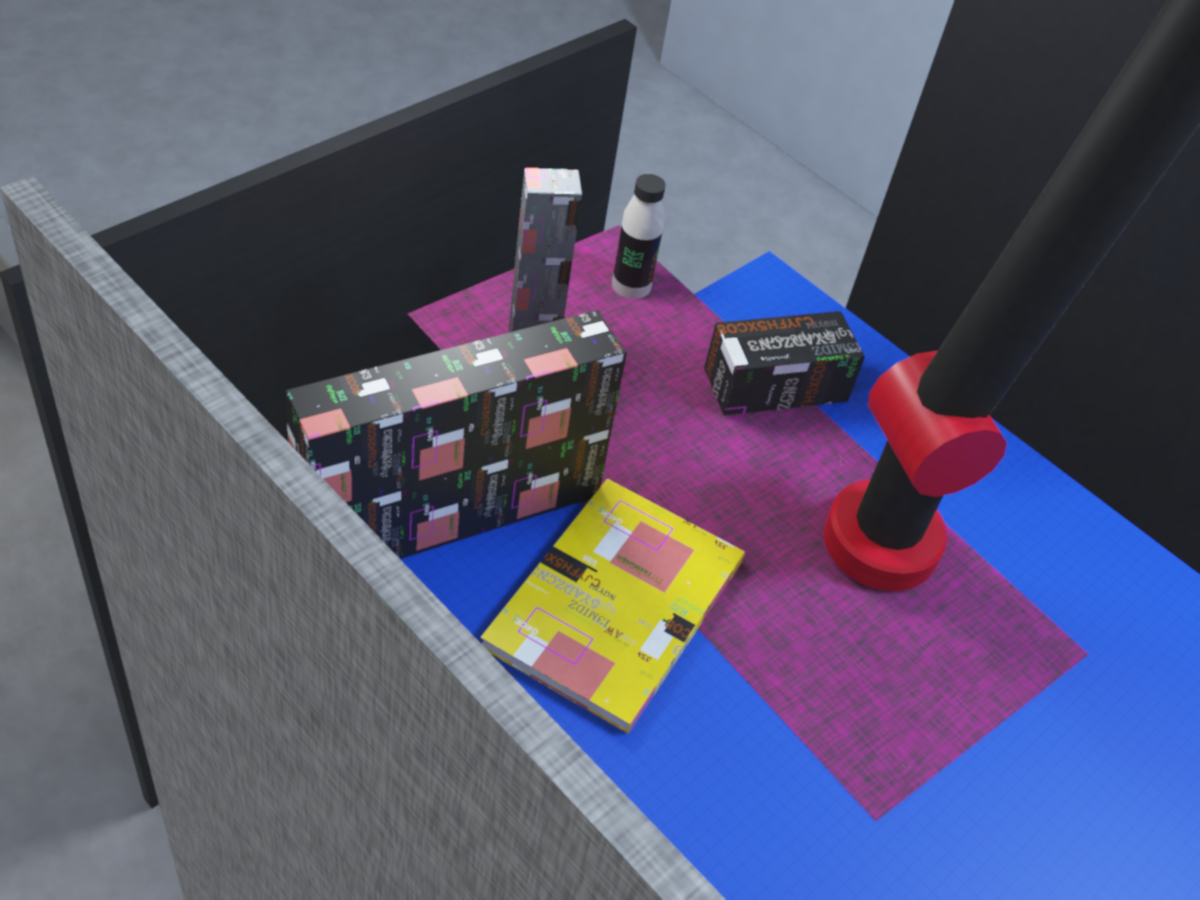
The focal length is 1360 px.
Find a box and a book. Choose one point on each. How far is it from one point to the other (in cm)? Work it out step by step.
Box: pixel (544, 246), depth ~ 126.2 cm
Book: pixel (613, 604), depth ~ 116.4 cm
Offset across the image ~ 32.6 cm
Depth offset = 126.2 - 116.4 = 9.8 cm
Total distance = sqrt(offset across the image**2 + depth offset**2) = sqrt(32.6**2 + 9.8**2) = 34.0 cm
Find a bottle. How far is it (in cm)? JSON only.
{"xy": [640, 238], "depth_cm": 138.1}
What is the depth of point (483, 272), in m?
1.623
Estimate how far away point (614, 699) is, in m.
1.103
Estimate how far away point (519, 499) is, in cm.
120.2
